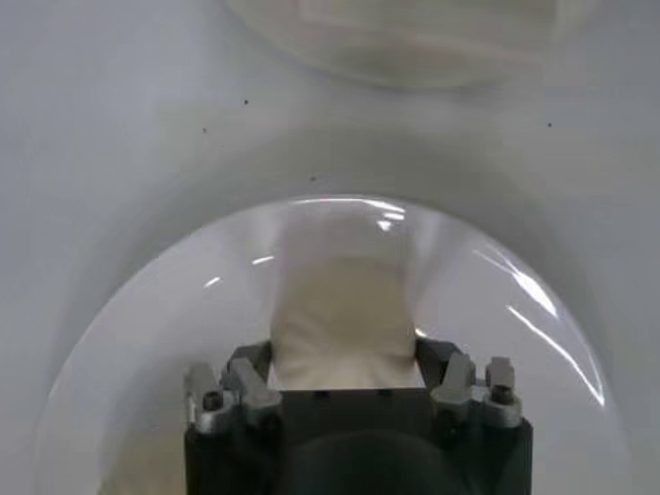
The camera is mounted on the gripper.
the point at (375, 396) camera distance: 16 cm
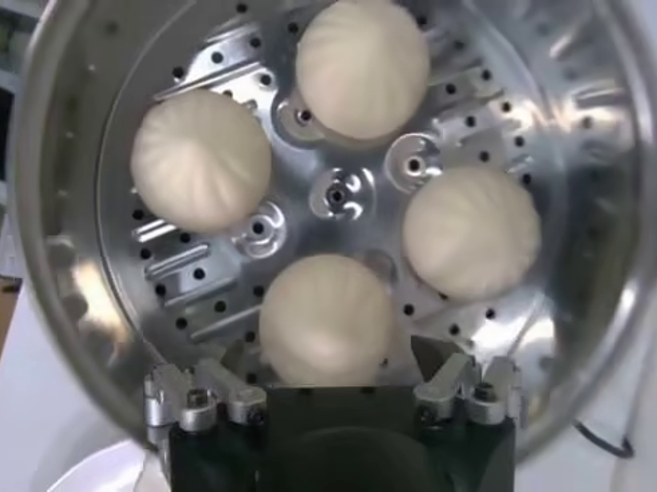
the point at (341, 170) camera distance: 27 cm
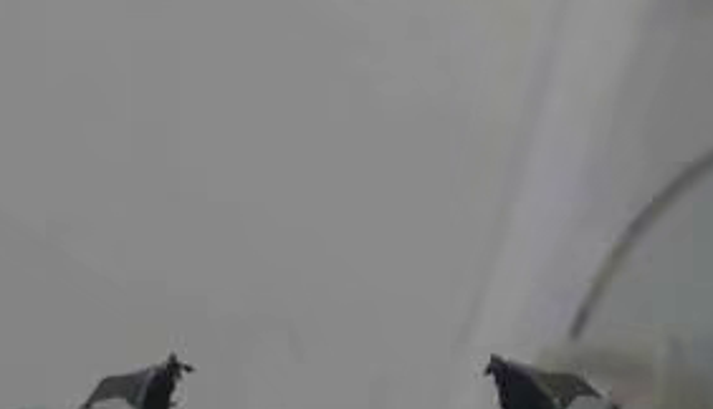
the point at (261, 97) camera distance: 63 cm
